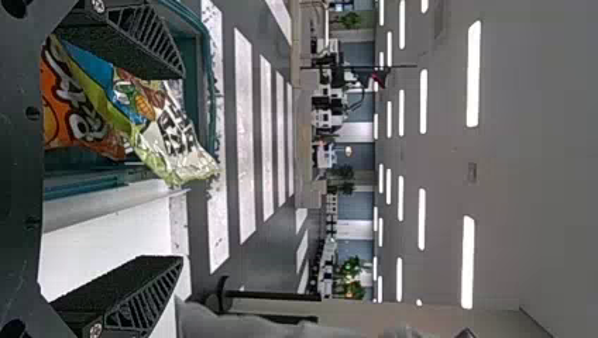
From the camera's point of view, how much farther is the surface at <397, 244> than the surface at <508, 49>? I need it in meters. about 5.8 meters
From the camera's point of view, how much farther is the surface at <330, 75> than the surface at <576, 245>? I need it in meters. about 7.0 meters
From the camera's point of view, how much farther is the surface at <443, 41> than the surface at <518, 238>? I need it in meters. about 2.1 meters
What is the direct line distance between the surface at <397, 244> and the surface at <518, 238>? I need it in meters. about 6.2 meters
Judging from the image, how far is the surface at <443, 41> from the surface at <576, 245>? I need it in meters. about 3.8 meters
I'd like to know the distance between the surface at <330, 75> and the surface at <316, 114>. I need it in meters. about 1.3 meters
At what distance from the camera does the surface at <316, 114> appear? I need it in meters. about 9.0 meters
